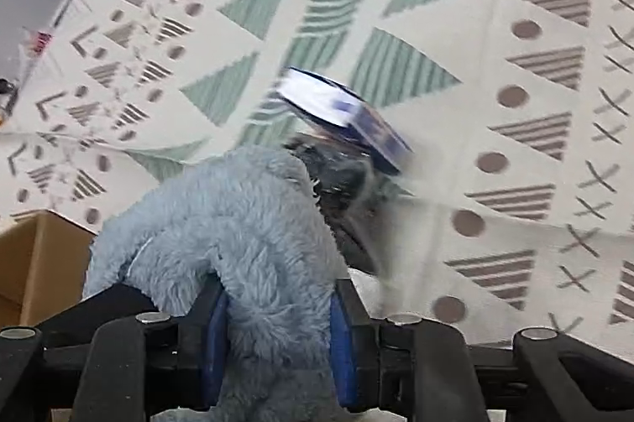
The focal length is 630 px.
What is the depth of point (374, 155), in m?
0.330
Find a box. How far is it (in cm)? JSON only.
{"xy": [326, 103], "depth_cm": 30.8}
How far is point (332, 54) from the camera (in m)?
0.429
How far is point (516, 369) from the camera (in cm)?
8.4
